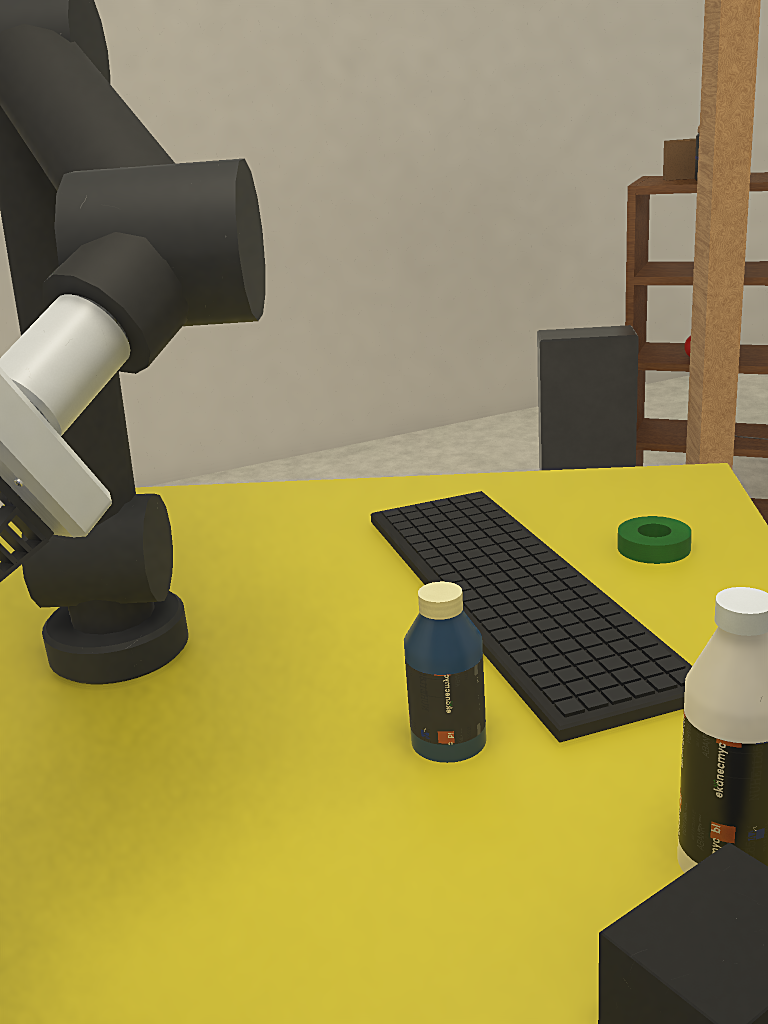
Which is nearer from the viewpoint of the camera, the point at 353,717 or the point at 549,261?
the point at 353,717

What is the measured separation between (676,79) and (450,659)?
3.770 metres

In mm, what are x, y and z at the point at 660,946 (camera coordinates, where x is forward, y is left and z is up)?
(479, -127, -199)

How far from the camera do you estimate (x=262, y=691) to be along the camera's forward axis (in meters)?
0.830

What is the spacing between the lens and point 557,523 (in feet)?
3.564

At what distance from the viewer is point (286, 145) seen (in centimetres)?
342.2

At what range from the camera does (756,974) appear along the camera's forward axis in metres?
0.461

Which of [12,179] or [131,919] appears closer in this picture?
[131,919]

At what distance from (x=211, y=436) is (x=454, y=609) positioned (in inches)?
120.07

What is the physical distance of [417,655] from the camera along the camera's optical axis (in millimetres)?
702

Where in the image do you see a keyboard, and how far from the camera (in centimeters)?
(539, 617), 87.2 centimeters

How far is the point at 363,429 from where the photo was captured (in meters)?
3.877

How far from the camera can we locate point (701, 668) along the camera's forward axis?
1.856 ft

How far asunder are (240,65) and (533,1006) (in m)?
3.253

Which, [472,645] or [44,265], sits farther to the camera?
[44,265]

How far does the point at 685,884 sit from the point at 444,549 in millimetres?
524

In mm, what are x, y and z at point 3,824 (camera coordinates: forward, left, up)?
(701, 255, -210)

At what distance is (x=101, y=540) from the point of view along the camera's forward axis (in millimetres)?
828
